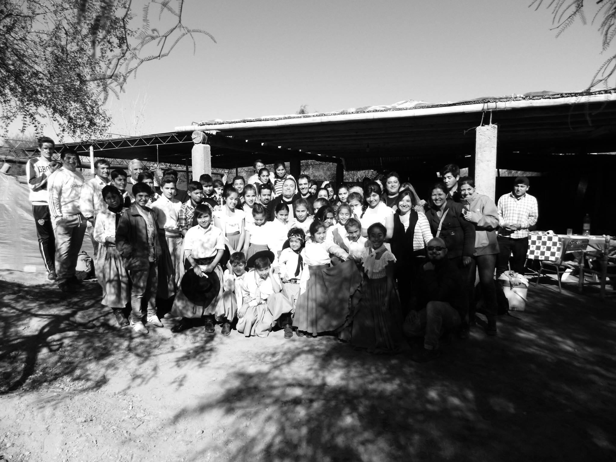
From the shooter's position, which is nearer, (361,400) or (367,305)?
(361,400)

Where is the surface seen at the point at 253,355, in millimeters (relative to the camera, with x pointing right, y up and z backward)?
(-592, -1346, -4297)

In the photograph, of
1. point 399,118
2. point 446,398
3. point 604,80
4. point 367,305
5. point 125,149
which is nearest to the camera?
point 604,80

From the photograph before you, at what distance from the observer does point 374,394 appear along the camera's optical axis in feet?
11.4

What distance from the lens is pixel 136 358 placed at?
425 cm

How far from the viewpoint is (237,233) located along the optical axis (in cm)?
536

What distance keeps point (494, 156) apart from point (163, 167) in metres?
13.7

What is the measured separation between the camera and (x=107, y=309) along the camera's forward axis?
17.2ft

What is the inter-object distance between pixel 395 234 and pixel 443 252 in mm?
723

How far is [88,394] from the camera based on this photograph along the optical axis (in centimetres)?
358

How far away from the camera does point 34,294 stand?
17.7ft

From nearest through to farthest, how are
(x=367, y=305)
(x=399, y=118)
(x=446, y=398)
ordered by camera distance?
1. (x=446, y=398)
2. (x=367, y=305)
3. (x=399, y=118)

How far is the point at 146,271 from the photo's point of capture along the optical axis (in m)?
4.68

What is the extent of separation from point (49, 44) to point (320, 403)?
13.1 ft

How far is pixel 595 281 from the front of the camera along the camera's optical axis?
23.0ft

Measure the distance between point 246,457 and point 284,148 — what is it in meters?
8.24

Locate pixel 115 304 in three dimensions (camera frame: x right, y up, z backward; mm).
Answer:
(-2269, -864, -4695)

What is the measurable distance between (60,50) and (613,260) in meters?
8.69

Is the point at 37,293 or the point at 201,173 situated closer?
the point at 37,293

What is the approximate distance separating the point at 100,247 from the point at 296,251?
8.01 feet

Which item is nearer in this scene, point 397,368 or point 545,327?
point 397,368

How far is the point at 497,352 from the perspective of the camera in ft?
14.0

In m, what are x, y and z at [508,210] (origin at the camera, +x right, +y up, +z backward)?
(2.97, 0.31, -5.90)
